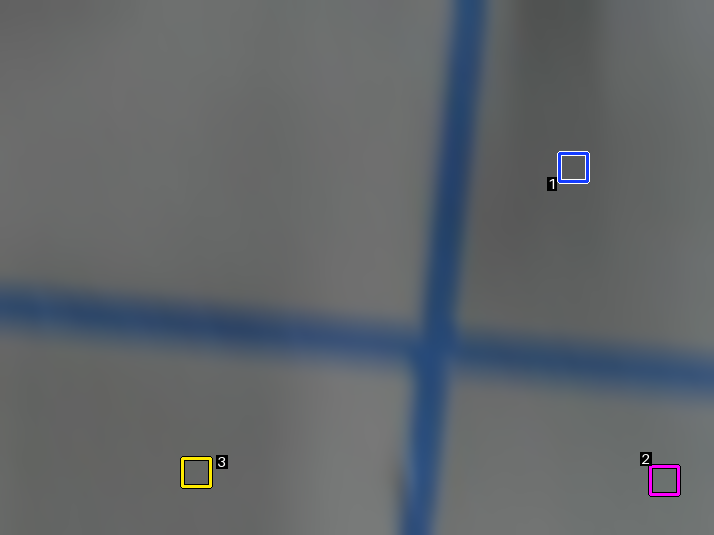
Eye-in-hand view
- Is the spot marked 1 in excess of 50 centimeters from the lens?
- No.
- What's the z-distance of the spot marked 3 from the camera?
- Approximately 37.8 centimeters.
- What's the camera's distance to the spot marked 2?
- Approximately 37.4 centimeters.
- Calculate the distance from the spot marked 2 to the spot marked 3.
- Approximately 14.2 centimeters.
